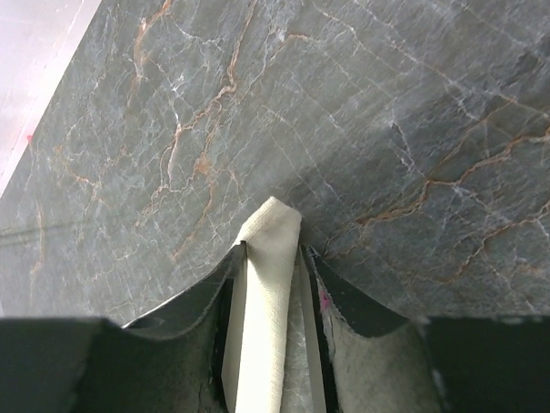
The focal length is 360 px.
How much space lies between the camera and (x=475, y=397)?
30mm

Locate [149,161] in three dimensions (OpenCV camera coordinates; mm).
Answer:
(-79, -28, 224)

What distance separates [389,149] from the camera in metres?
0.123

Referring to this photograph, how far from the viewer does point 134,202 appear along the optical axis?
246 mm

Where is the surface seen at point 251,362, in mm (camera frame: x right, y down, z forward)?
(-12, 80, 181)

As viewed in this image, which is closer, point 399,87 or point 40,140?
point 399,87

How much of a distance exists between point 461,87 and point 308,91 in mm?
56

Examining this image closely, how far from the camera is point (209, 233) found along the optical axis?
0.644 feet

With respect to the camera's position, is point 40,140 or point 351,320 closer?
point 351,320

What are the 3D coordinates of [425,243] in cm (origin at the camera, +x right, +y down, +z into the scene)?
(5.1, 1.3, 12.0)

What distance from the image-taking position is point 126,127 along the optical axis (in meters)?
0.236

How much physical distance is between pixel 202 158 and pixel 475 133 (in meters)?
0.130

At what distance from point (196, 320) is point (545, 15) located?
11.5 cm

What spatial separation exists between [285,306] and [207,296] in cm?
7.9

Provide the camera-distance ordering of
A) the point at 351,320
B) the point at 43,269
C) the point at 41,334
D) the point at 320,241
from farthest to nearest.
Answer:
the point at 43,269
the point at 320,241
the point at 351,320
the point at 41,334

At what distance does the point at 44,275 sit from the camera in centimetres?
41.2

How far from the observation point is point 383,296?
0.134 metres

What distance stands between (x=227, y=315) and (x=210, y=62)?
134 mm

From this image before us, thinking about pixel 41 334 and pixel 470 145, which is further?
pixel 470 145

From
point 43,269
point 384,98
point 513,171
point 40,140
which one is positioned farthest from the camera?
point 43,269

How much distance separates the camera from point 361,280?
0.139 meters

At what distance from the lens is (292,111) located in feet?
0.482

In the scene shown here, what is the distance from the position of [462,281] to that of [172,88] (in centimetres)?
17.0
